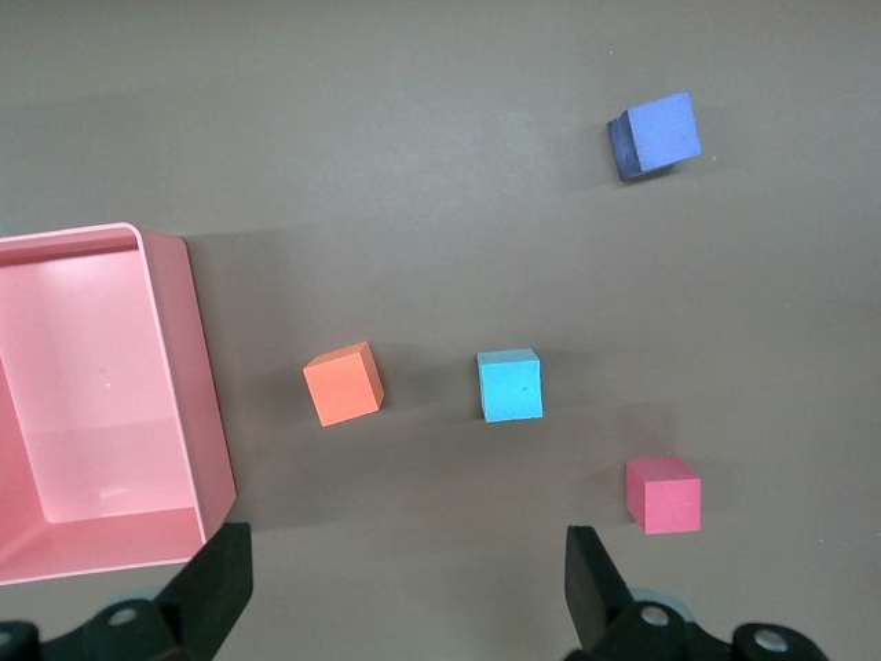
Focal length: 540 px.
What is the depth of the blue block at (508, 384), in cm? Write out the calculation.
Physical span ≈ 5.8 cm
Endpoints: (481, 387), (540, 382)
Span in the image = √((540 − 481)² + (387 − 382)²) = 59 px
Depth = focal length × physical span / span in the image = 540 × 5.8 / 59 = 53.1 cm
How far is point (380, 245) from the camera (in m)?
0.562
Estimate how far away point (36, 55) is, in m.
0.528
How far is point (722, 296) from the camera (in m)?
0.573
